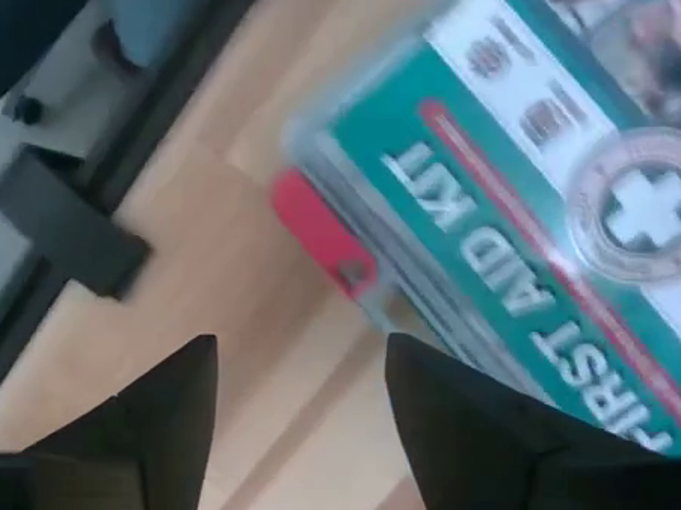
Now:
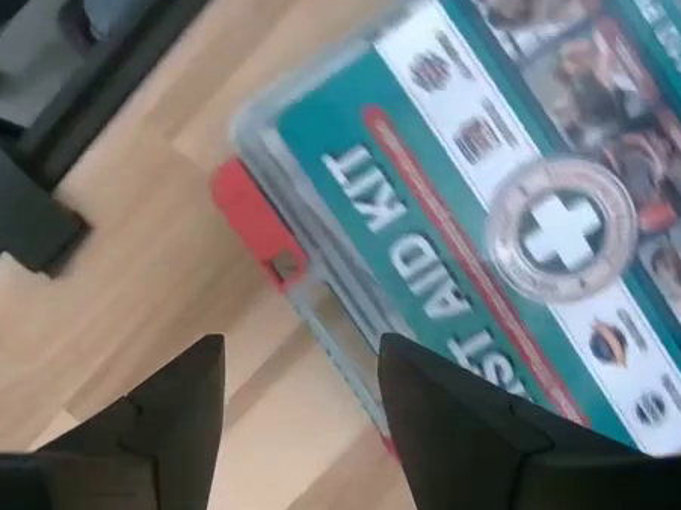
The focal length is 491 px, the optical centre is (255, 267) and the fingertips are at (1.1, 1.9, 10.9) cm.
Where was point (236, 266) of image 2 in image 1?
[300, 276]
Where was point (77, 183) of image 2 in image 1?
[135, 207]
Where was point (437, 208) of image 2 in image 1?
[507, 199]
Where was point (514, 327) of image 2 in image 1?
[604, 315]
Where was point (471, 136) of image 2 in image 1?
[539, 120]
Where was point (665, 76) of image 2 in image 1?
out of view
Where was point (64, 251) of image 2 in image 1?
[128, 274]
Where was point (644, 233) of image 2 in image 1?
out of view
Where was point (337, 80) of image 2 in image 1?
[390, 78]
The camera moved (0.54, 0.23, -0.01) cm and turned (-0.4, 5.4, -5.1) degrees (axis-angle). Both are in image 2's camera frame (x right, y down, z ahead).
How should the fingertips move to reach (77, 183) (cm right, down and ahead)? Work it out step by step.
In image 1: (135, 207)
Lens distortion: small
Corrected for the turn = (135, 207) rotated by (0.4, -5.4, 5.1) degrees = (91, 189)
Parallax in x = 91 - 77 = 14 px
Pixels from centre = 91 - 255 = -164 px
Depth = (focal length × move right - pixels from centre × move ahead) / parallax = (491 × 0.54 - (-164) × (-0.01)) / 14 = (265.14 - 1.64) / 14 = 263.5 / 14 = 18.8 cm
Right of the camera = (x - centre x) × depth / focal length = (77 - 255) × 18.8 / 491 = -6.8 cm
Down from the camera = (y - centre y) × depth / focal length = (183 - 267) × 18.8 / 491 = -3.2 cm
Offset = (right, down, depth) - fingertips = (-6.8, -3.2, 18.8) - (1.1, 1.9, 10.9) = (-7.9, -5.1, 7.9) cm
Would closing now pinch that exact spot? no
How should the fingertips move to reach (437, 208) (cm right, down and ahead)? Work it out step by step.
In image 1: (507, 199)
Lens distortion: small, but the point shifts too little to triangulate reliably
Depth ≈ 12.4 cm
Right of the camera = (x - centre x) × depth / focal length = (437 - 255) × 12.4 / 491 = 4.6 cm
Down from the camera = (y - centre y) × depth / focal length = (208 - 267) × 12.4 / 491 = -1.5 cm
Offset = (right, down, depth) - fingertips = (4.6, -1.5, 12.4) - (1.1, 1.9, 10.9) = (3.5, -3.4, 1.5) cm
Would closing now pinch that exact spot? no
